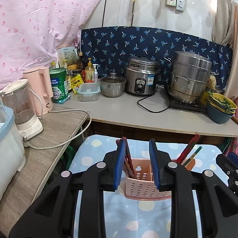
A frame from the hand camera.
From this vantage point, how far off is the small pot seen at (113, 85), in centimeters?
75.8 centimeters
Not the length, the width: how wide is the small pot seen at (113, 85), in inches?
6.9 inches
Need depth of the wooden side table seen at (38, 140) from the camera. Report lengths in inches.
14.0 inches
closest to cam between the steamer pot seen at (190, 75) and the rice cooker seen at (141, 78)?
the steamer pot
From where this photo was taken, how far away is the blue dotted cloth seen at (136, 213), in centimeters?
25.9 centimeters
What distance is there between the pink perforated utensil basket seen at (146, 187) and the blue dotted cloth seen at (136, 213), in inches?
4.6 inches
